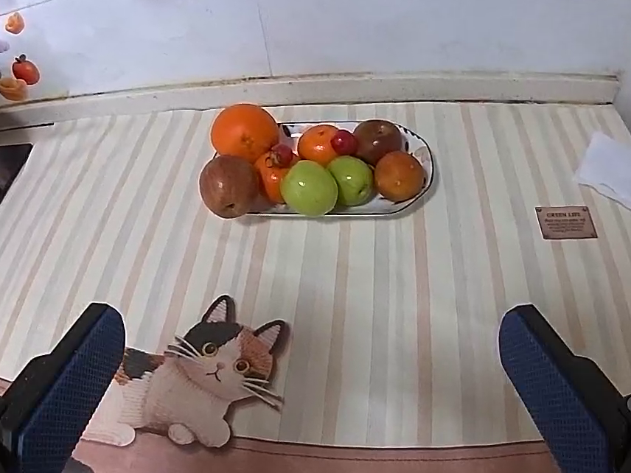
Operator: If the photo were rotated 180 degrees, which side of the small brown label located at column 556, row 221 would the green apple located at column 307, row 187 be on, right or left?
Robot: Right.
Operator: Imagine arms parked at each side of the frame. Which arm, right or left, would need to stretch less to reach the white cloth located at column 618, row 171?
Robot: Right.
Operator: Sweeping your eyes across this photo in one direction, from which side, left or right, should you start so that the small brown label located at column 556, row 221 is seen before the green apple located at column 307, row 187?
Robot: Right.
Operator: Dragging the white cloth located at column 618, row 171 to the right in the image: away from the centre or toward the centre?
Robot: Away from the centre.
